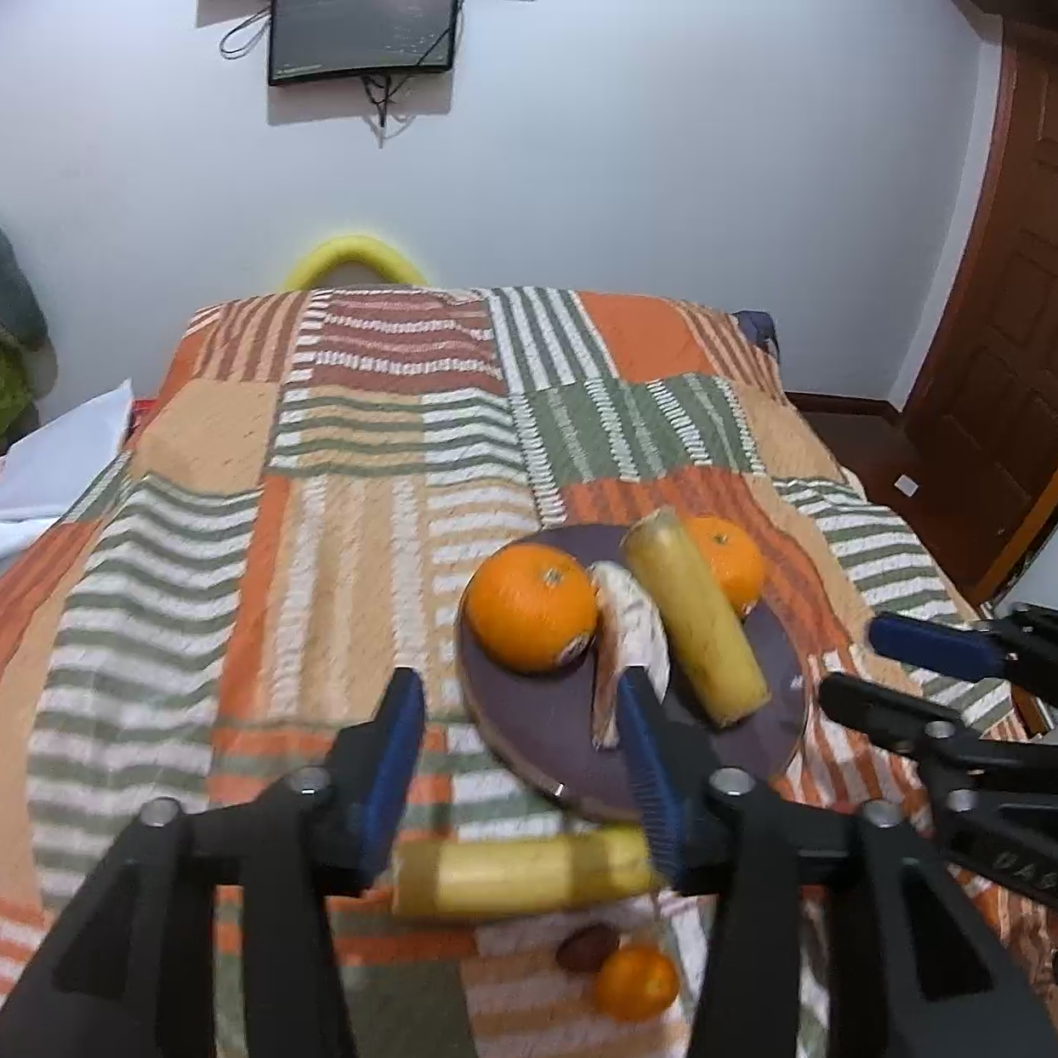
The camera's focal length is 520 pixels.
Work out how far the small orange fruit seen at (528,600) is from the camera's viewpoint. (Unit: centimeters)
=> 23.4 cm
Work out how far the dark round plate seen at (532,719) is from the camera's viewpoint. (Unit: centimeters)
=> 23.3 cm
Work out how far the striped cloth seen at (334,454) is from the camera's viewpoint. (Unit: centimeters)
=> 36.2 cm
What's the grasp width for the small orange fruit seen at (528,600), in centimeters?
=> 5.9 cm
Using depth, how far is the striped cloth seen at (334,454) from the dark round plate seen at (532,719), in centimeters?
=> 24.3 cm
